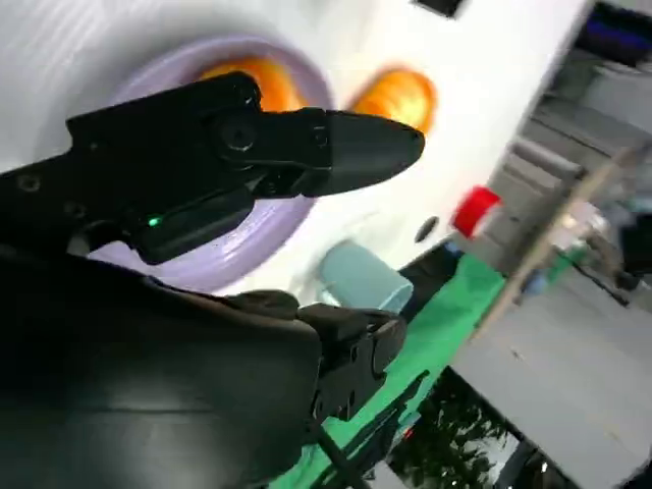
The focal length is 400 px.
### Camera distance of the plate located at (256, 239) (feet)? Answer in JSON.
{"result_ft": 1.1}

### Which of these is closer to the viewer: the surface at (638, 393) or the surface at (274, 273)? Answer in JSON.
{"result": "surface at (274, 273)"}

